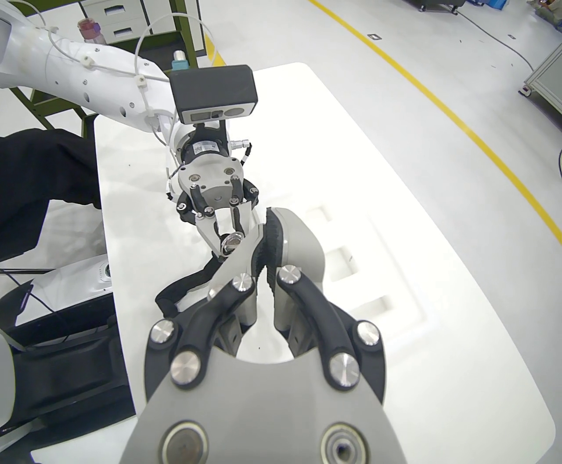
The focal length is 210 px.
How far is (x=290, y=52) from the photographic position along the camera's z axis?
179.7 cm

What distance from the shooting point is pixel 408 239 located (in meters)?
0.393

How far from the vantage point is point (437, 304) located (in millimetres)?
348

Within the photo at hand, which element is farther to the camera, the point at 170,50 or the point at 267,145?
the point at 170,50

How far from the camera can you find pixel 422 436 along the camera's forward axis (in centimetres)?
27.4

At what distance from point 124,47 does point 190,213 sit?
4.051 feet

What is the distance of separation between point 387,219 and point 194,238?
37.7 cm

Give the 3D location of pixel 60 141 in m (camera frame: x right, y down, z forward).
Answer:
(-0.507, -0.200, 0.473)

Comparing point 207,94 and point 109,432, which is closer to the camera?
point 207,94

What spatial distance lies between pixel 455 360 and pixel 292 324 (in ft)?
1.356

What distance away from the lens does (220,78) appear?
165mm

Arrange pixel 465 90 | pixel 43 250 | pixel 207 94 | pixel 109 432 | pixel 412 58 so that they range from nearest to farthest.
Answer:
1. pixel 207 94
2. pixel 109 432
3. pixel 43 250
4. pixel 465 90
5. pixel 412 58

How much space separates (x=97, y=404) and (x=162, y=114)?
28.59 inches

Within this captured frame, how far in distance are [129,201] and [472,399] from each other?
700 millimetres

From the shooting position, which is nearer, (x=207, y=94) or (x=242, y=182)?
(x=207, y=94)

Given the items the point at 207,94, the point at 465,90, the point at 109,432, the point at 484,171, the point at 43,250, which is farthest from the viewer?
the point at 465,90

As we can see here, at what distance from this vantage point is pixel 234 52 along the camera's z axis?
1764mm

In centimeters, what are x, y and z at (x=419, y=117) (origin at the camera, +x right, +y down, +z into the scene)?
(111.9, -81.7, 151.1)

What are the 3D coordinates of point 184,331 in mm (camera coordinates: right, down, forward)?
(-28, 34, 66)

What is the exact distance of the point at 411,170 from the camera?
50.58 inches

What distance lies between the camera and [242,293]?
0.079 meters

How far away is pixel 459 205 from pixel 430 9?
10.648ft

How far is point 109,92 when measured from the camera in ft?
0.857
